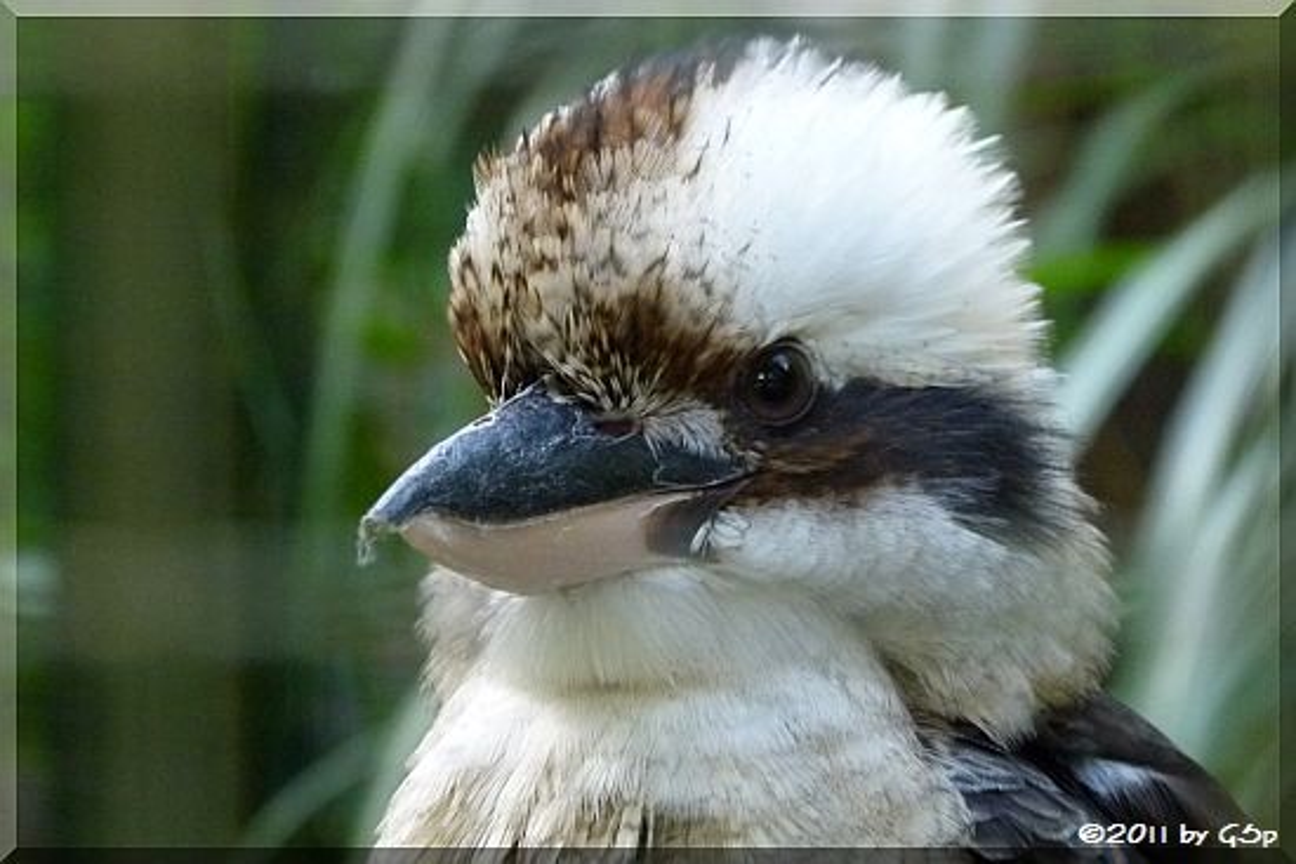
How wide is the kookaburra, for grasping purposes in centimetres? Number only.
12.0
